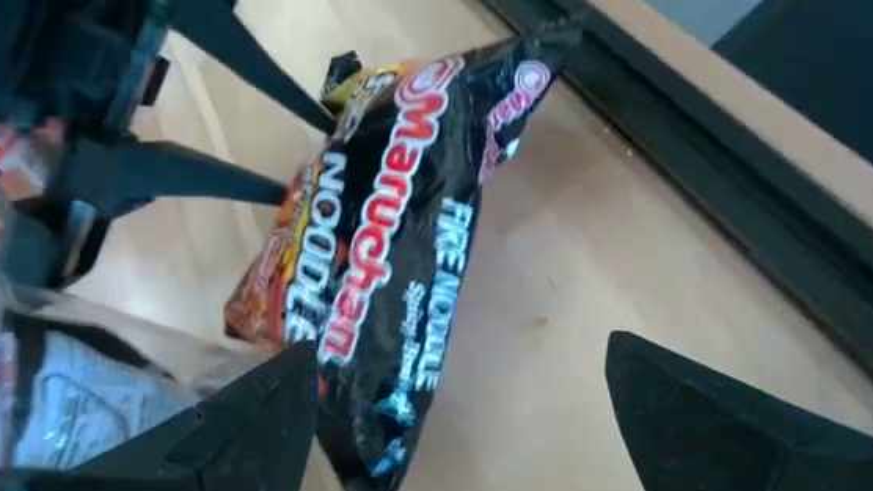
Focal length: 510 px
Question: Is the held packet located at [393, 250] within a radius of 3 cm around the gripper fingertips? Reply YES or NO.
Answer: NO

